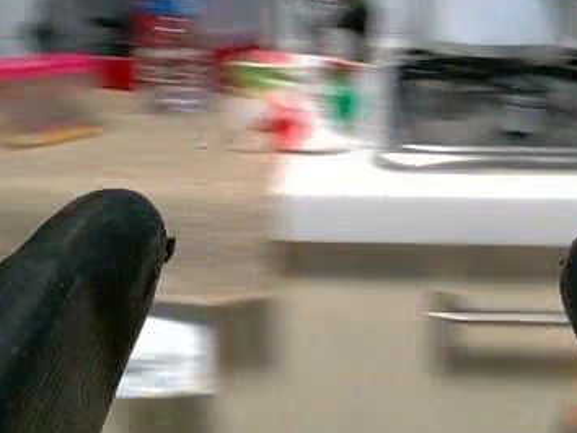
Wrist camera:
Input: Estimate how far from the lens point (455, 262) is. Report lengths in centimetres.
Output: 45.0 centimetres.
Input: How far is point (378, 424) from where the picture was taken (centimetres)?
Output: 50.7 centimetres.
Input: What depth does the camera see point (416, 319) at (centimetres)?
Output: 47.0 centimetres.
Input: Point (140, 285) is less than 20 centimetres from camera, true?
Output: Yes.
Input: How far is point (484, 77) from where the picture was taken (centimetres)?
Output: 68.2 centimetres.
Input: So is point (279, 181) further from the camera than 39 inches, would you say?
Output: No.
